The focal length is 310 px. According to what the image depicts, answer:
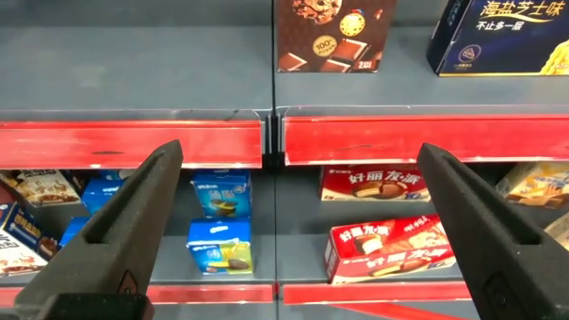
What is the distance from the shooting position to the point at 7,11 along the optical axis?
13.93 inches

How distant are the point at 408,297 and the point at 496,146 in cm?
43.5

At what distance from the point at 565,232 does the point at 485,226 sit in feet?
2.132

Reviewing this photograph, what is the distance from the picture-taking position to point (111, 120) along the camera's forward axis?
0.252 metres

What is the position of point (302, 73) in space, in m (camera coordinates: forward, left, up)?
(0.287, -0.017, 0.080)

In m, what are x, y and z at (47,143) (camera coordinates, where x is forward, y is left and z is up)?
(0.249, 0.196, 0.014)

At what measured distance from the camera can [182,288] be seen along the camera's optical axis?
576 mm

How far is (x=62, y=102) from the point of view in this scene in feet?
0.842

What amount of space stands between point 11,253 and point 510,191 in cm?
96.4

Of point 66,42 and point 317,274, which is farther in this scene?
point 317,274

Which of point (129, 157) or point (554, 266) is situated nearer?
point (554, 266)

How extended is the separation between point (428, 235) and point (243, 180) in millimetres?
335

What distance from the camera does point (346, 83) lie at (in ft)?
0.914

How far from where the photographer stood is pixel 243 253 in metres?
0.526

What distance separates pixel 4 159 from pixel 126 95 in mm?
114

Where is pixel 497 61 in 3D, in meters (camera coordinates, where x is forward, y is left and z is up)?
(0.277, -0.192, 0.089)

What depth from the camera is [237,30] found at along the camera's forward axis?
0.333 metres

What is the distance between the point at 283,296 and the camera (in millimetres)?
588

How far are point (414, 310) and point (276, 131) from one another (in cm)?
53.1

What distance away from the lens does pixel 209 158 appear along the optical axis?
267mm

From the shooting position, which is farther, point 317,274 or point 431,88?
point 317,274

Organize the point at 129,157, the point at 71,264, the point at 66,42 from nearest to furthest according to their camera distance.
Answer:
the point at 71,264 < the point at 129,157 < the point at 66,42

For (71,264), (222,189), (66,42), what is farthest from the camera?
(222,189)
